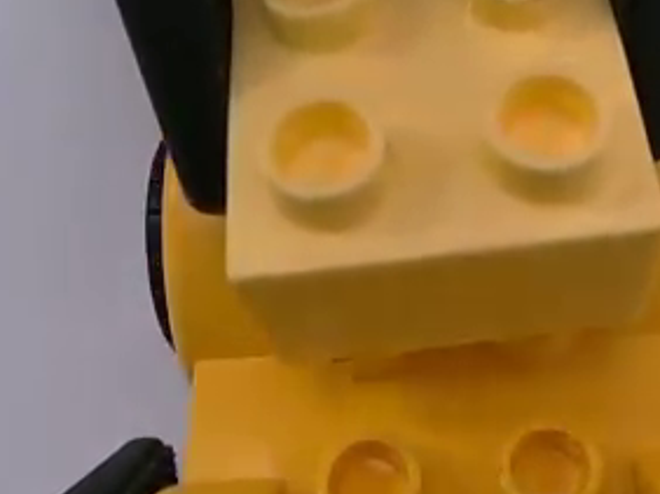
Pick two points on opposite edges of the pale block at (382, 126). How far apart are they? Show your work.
Real size ≈ 3.2 cm
Opposite edges: (231, 144), (636, 98)
Size in pixels = √((636 - 231)² + (144 - 98)²) = 408 px
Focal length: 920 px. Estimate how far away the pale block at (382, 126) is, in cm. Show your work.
Distance from the camera = focal length · real size / size in pixels = 920 · 3.2 / 408 = 7.2 cm
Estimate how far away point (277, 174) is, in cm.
6.9
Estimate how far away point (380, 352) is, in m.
0.08
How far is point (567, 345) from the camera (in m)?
0.09
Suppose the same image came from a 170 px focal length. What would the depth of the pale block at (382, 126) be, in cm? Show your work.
Distance from the camera = focal length · real size / size in pixels = 170 · 3.2 / 408 = 1.3 cm
